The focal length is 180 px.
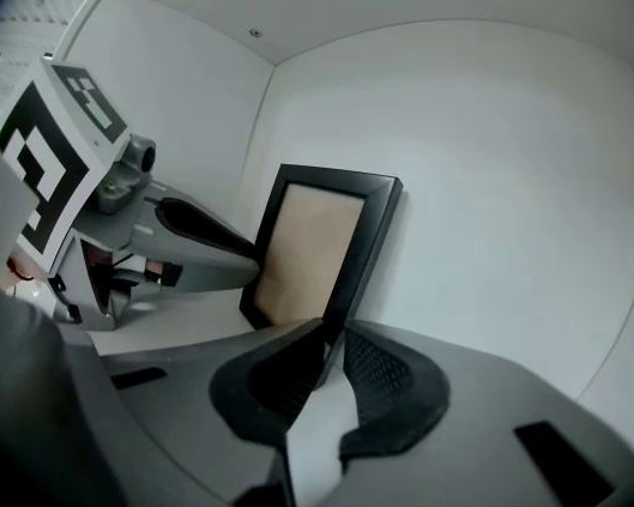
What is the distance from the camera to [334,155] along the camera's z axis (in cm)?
12.9

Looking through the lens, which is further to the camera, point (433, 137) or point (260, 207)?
point (260, 207)

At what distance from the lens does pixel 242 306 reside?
18.9 centimetres

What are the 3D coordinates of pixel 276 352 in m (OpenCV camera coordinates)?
(-0.018, 0.043, 0.074)

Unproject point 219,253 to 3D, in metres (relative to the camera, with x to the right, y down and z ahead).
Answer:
(-0.069, 0.001, 0.123)

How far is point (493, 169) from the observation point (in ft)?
0.21

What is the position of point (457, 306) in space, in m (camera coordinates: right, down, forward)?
(0.077, 0.032, 0.083)

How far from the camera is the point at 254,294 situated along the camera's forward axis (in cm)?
17.5

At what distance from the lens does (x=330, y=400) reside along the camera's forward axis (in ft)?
0.42

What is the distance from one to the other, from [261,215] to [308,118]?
112 mm

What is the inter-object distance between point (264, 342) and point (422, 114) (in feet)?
0.52

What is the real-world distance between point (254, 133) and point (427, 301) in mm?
265

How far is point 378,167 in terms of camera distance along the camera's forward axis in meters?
0.11

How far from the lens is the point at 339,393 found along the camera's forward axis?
0.409ft

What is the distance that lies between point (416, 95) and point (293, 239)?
0.14 metres

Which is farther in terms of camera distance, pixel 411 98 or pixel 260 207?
pixel 260 207

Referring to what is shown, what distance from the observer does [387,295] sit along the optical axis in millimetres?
110

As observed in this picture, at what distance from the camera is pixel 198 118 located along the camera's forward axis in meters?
0.15

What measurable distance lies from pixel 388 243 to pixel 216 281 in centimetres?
12.0

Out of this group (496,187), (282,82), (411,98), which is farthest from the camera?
(282,82)

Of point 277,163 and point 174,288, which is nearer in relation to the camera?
point 174,288

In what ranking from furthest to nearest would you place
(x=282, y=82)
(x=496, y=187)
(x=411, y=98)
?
1. (x=282, y=82)
2. (x=411, y=98)
3. (x=496, y=187)

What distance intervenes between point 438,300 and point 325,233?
0.272 ft
